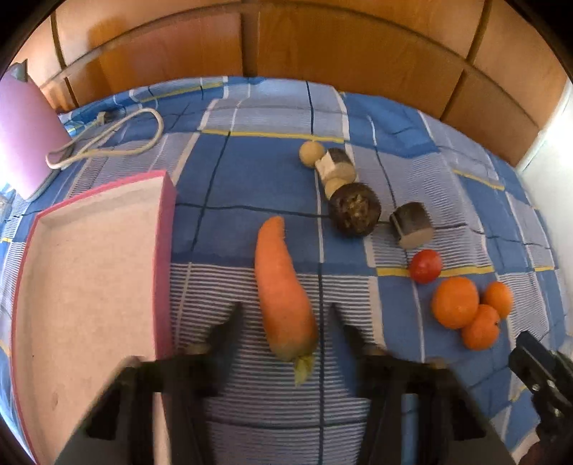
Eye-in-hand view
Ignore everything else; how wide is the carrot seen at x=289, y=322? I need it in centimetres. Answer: Roughly 2.7 centimetres
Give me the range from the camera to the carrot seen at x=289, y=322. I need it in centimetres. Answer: Roughly 11.1 centimetres
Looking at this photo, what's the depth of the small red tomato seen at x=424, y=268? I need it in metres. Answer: Roughly 0.142 metres
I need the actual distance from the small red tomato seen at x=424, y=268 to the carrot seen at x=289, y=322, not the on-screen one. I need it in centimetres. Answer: Roughly 11.1 centimetres
